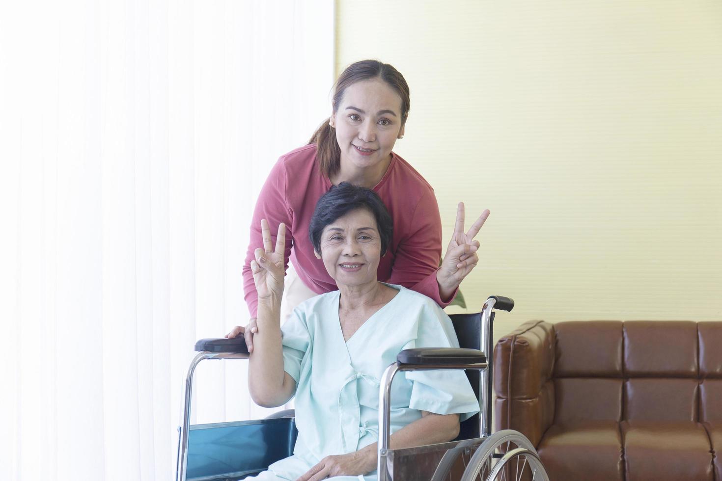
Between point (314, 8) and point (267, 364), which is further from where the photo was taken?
point (314, 8)

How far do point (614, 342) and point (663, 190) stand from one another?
0.79 meters

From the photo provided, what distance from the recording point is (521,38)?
3.28 m

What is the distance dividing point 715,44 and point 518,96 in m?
0.95

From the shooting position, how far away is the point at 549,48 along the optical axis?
3.26 meters

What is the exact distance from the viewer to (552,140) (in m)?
3.24

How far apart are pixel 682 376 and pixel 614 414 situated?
0.35 metres

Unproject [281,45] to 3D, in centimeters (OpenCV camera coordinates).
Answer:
(-35, -85, 284)

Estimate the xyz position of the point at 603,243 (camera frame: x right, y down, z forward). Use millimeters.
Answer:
(1180, 16, 3189)

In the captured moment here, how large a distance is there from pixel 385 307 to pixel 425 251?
28cm

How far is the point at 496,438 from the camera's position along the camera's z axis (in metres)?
1.33

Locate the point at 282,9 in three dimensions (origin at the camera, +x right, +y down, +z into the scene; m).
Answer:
(-0.34, -1.01, 2.86)

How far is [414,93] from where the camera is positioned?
3.37 meters

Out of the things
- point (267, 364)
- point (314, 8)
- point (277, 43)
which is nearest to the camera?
point (267, 364)

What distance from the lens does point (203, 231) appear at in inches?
87.7

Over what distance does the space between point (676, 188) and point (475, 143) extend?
0.98 meters

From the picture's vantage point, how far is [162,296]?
1.92 m

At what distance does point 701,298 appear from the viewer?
123 inches

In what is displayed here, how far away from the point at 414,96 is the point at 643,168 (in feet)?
3.86

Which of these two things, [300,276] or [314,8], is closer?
[300,276]

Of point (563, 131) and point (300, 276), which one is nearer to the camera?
point (300, 276)

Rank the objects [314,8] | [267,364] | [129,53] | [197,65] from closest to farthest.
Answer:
1. [267,364]
2. [129,53]
3. [197,65]
4. [314,8]

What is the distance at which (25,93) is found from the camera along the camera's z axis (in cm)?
149
